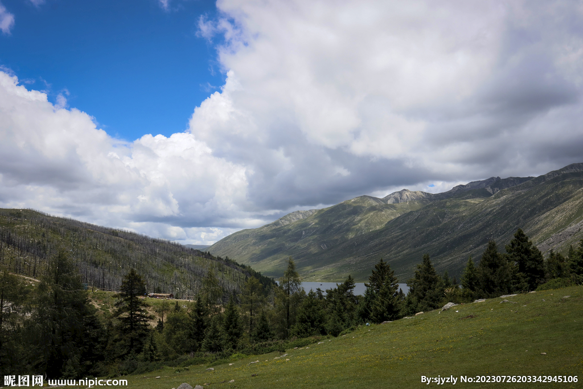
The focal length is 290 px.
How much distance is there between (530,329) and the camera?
77.8 ft

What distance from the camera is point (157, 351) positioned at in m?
54.2

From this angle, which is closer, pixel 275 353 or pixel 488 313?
pixel 488 313

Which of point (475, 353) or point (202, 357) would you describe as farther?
point (202, 357)

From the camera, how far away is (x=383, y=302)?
54.6 metres

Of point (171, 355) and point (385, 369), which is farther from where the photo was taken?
point (171, 355)

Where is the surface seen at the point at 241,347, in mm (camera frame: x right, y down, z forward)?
(-8275, 25153, 47656)

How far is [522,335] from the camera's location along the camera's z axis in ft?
75.2

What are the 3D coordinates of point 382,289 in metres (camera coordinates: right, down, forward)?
(17.36, 17.95, 55.12)

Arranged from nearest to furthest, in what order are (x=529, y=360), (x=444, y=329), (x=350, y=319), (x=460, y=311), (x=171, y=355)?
(x=529, y=360), (x=444, y=329), (x=460, y=311), (x=171, y=355), (x=350, y=319)

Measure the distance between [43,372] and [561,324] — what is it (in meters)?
54.3

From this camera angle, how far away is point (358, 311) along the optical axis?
65062 mm

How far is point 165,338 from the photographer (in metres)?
70.9

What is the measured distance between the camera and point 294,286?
198 feet

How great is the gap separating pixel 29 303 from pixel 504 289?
80744mm

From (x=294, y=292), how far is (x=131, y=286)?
32329 millimetres

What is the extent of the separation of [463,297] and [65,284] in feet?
250

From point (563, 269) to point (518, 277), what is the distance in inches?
654

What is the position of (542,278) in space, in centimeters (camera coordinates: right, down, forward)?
(5674, 1902, 6550)

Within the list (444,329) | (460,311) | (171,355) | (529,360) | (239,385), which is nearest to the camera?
(529,360)

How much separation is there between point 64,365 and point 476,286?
7753cm

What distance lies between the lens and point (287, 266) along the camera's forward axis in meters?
61.5

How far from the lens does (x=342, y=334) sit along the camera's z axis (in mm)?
44656
